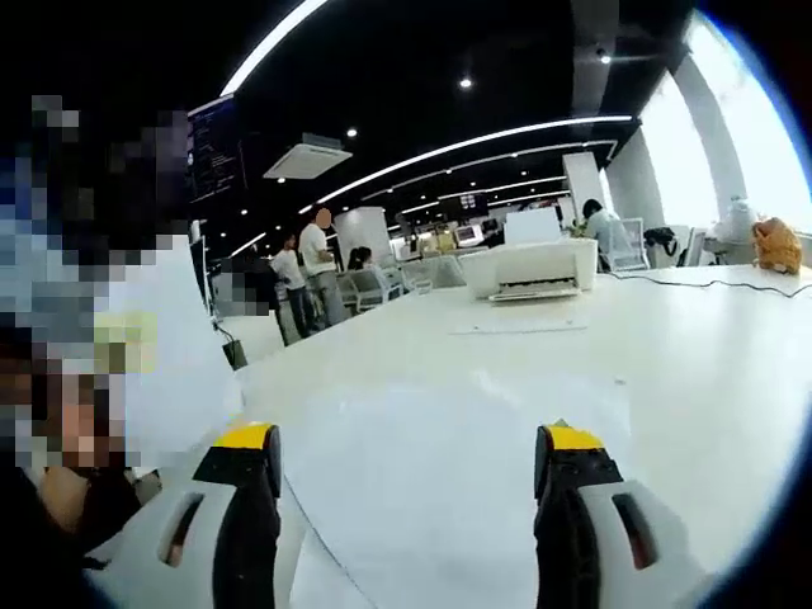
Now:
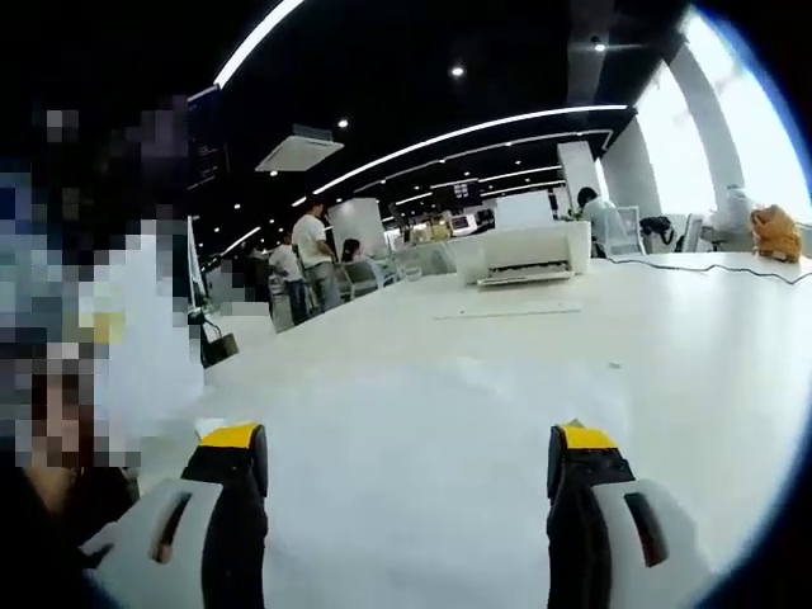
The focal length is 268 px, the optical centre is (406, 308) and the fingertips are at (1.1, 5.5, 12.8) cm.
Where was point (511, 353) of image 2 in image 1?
[524, 370]
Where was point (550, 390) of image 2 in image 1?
[559, 405]
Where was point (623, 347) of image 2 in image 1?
[628, 363]
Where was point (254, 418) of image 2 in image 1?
[269, 421]
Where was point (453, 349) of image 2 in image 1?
[464, 364]
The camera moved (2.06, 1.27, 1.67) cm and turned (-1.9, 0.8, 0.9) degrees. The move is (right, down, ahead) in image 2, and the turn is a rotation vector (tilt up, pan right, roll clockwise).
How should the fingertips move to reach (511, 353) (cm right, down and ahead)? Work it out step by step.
In image 1: (524, 370)
Lens distortion: small
With the camera's turn undone = (524, 370) rotated by (1.9, -0.8, -0.9) degrees = (520, 359)
Disparity in x = 520 - 511 = 9 px, too small to triangulate
Depth ≈ 30.9 cm
Right of the camera ≈ 13.0 cm
Down from the camera ≈ 5.5 cm
Offset = (right, down, depth) - fingertips = (13.0, 5.5, 30.9) - (1.1, 5.5, 12.8) = (11.9, 0.0, 18.1) cm
Would closing now pinch that exact spot? no
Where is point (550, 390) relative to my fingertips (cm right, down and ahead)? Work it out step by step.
In image 1: (559, 405)
Lens distortion: too large to triangulate
Depth ≈ 21.4 cm
Right of the camera ≈ 13.2 cm
Down from the camera ≈ 7.5 cm
Offset = (right, down, depth) - fingertips = (13.2, 7.5, 21.4) - (1.1, 5.5, 12.8) = (12.1, 2.0, 8.6) cm
Would closing now pinch that exact spot? no
